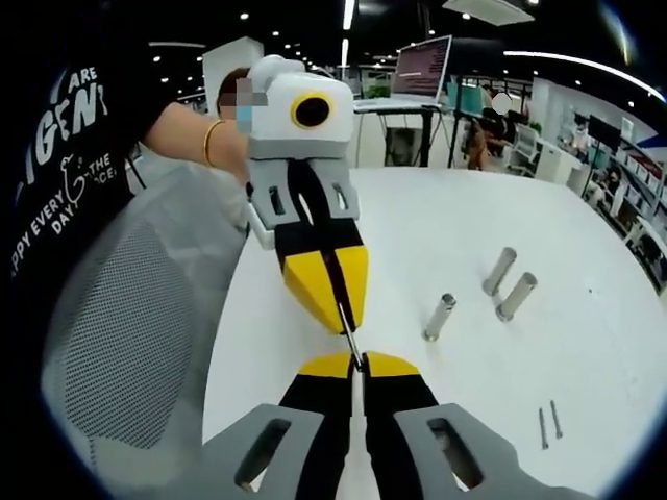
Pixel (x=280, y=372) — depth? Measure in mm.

~183 mm

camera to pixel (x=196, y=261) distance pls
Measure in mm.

~255 mm

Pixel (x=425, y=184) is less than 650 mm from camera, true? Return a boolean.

true

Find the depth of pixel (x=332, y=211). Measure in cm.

~14.3 cm

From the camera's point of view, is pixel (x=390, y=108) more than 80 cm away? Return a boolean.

false

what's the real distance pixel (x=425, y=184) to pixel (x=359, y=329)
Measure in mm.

~385 mm

